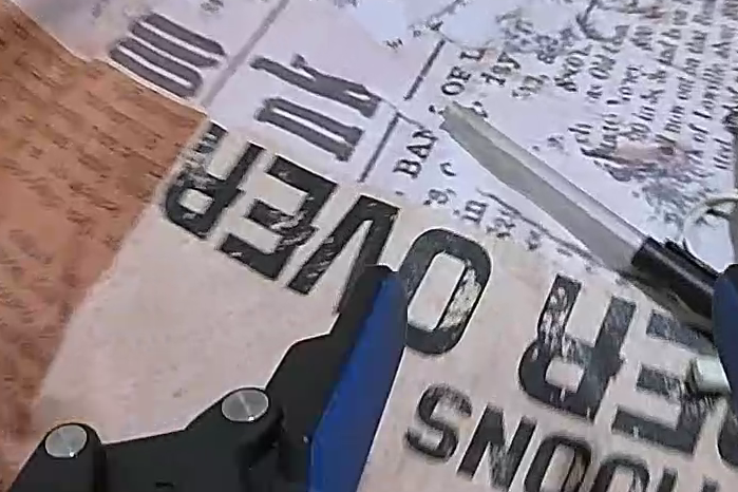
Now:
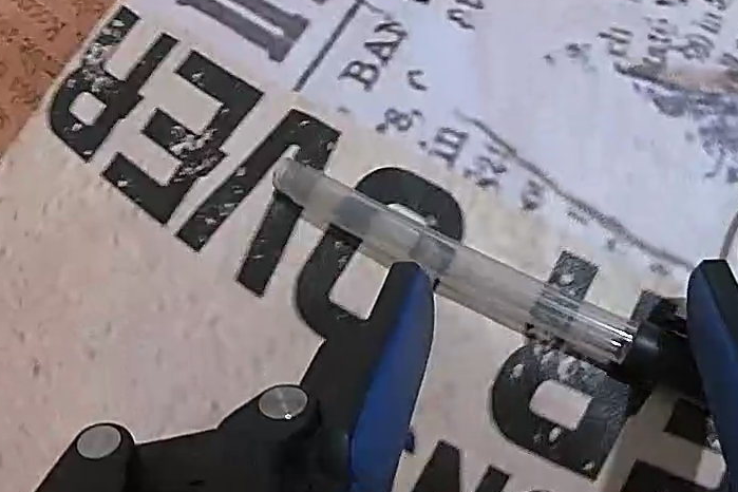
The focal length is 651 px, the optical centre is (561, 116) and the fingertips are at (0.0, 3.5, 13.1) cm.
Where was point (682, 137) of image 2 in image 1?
[630, 195]
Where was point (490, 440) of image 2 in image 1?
[520, 401]
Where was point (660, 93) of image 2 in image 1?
[613, 166]
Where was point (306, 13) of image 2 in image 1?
[360, 125]
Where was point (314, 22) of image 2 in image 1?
[366, 132]
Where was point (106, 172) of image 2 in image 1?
[221, 247]
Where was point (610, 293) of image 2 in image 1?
[590, 300]
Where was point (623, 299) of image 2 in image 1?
[599, 304]
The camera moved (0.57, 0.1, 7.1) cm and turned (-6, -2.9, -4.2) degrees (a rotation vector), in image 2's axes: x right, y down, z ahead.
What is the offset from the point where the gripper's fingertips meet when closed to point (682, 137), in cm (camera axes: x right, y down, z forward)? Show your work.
Same point in image 1: (630, 195)
Lens distortion: small
Without the rotation = (630, 195) rotated by (6, 2.9, 4.2) degrees = (659, 133)
Disparity in x = 659 - 682 = -23 px
Pixels from centre = 659 - 561 = 98 px
Depth = (focal length * move right - pixels from centre * move ahead) / disparity = (651 * 0.57 - 98 * 7.1) / (-23) = (371.07 - 695.8) / (-23) = -324.73 / (-23) = 14.1 cm
Right of the camera = (x - centre x) * depth / focal length = (682 - 561) * 14.1 / 651 = 2.6 cm
Down from the camera = (y - centre y) * depth / focal length = (137 - 116) * 14.1 / 651 = 0.5 cm
Offset = (right, down, depth) - fingertips = (2.6, 0.5, 14.1) - (0.0, 3.5, 13.1) = (2.6, -3.0, 1.0) cm
Between the fingers? no
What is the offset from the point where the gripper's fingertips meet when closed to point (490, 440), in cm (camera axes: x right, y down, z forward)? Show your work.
Same point in image 1: (520, 401)
Lens distortion: large, but it has little effect on this depth
Without the rotation = (520, 401) rotated by (6, 2.9, 4.2) degrees = (536, 320)
Disparity in y = 320 - 440 = -120 px
Pixels from centre = 320 - 116 = 204 px
Depth = (focal length * move down - pixels from centre * move ahead) / disparity = (651 * 0.1 - 204 * 7.1) / (-120) = (65.1 - 1448.4) / (-120) = -1383.3 / (-120) = 11.5 cm
Right of the camera ~ -1.4 cm
Down from the camera ~ 6.3 cm
Offset = (right, down, depth) - fingertips = (-1.4, 6.3, 11.5) - (0.0, 3.5, 13.1) = (-1.4, 2.8, -1.6) cm
Between the fingers? no
